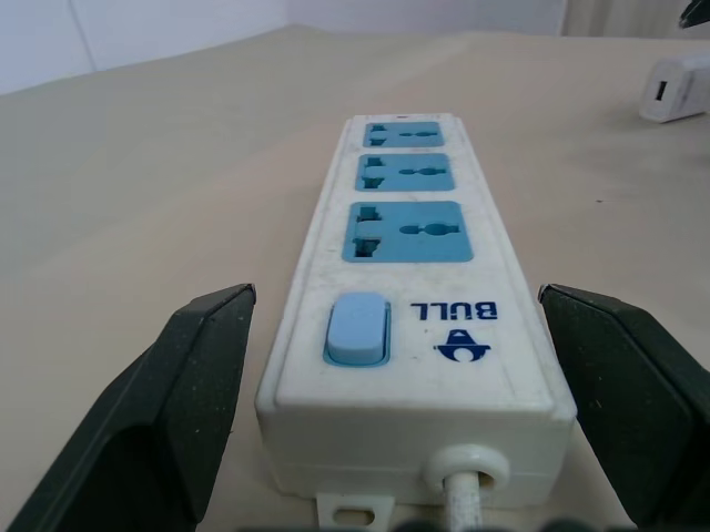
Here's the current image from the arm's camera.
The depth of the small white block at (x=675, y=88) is 26 cm.
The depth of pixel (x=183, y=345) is 7 cm.
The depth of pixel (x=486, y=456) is 8 cm.
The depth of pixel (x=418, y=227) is 12 cm.
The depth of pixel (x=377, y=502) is 9 cm.
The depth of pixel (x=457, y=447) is 8 cm.
